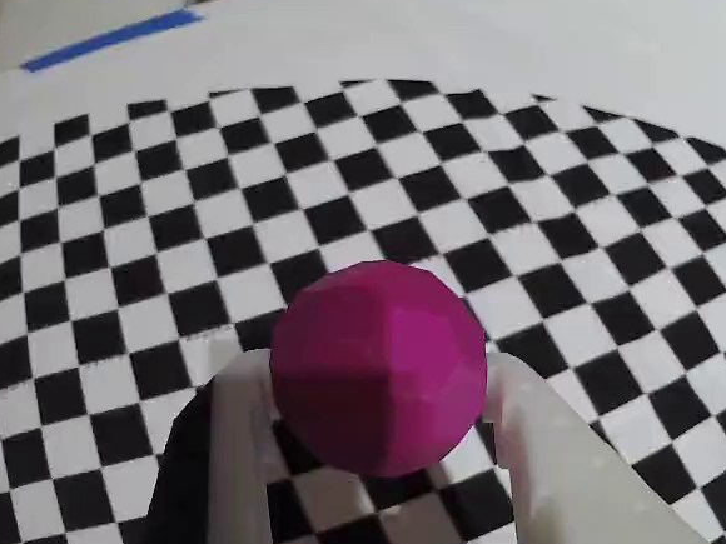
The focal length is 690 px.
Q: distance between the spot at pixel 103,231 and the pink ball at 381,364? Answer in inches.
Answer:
7.6
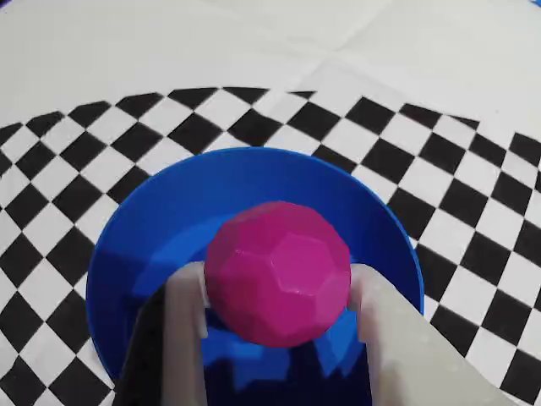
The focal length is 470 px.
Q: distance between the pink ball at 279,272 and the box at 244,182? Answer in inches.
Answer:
2.8
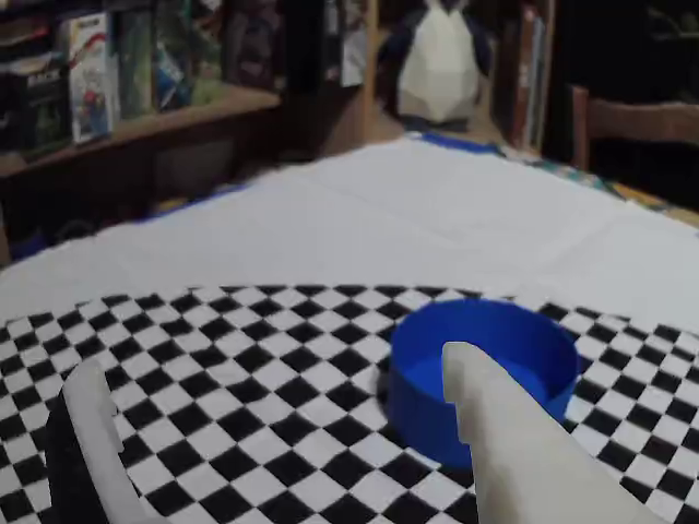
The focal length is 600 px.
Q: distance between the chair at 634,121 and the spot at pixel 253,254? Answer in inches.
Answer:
22.0
